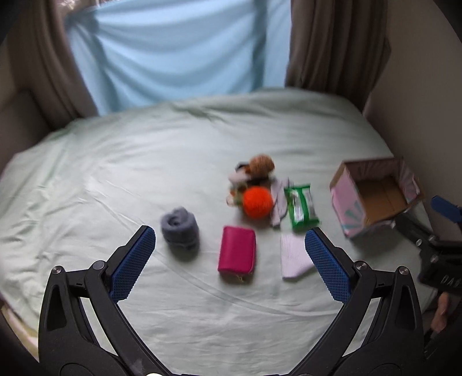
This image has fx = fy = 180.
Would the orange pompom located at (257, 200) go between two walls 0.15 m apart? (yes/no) Yes.
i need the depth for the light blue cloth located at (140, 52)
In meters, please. 0.692
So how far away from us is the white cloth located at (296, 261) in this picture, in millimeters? 337
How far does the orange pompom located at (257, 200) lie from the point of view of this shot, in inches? 15.1
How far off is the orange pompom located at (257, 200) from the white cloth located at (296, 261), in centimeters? 16.4
